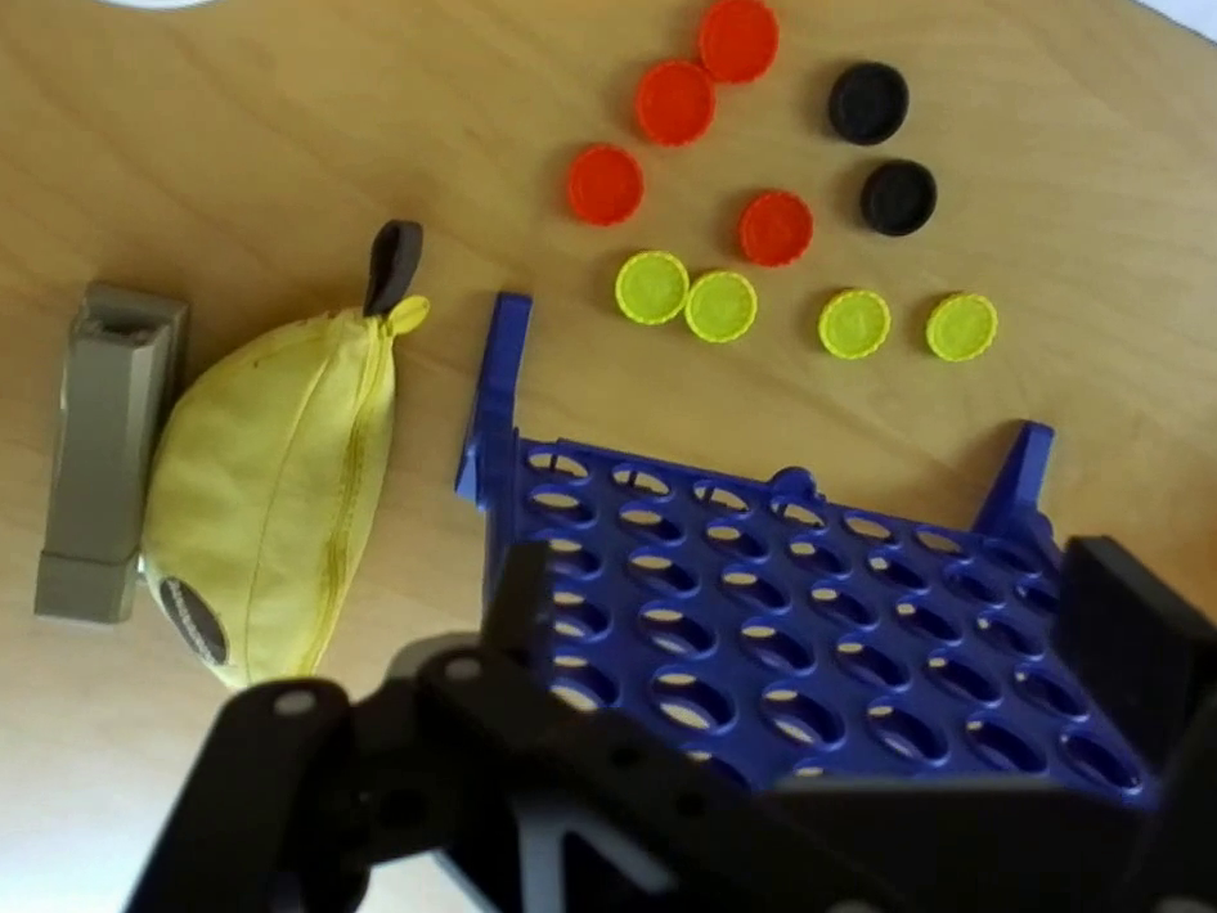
The image puts the grey-brown block at pixel (99, 463) at a depth of 385 millimeters.
At its longest, the grey-brown block at pixel (99, 463) measures roughly 140 millimeters.
The straight-line distance between the grey-brown block at pixel (99, 463) and the yellow banana-shaped pouch at pixel (266, 503) is 67 millimeters.
